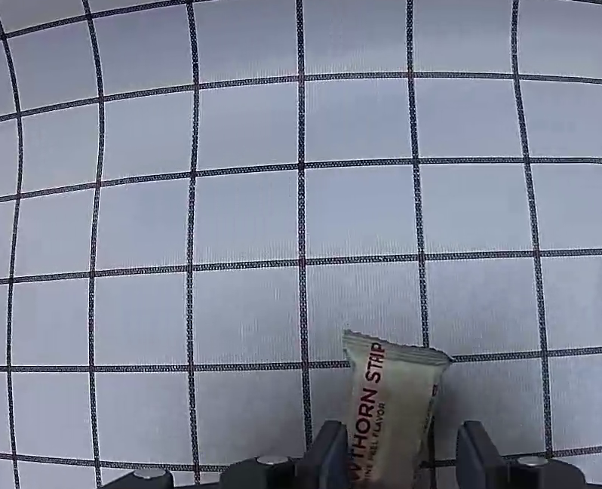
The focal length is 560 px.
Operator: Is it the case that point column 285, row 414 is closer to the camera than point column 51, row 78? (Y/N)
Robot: Y
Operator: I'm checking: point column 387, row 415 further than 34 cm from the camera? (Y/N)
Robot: N
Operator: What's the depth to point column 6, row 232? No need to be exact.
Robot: 22 cm
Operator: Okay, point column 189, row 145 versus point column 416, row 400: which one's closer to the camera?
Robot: Point column 416, row 400
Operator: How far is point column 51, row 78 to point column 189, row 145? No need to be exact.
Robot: 7 cm
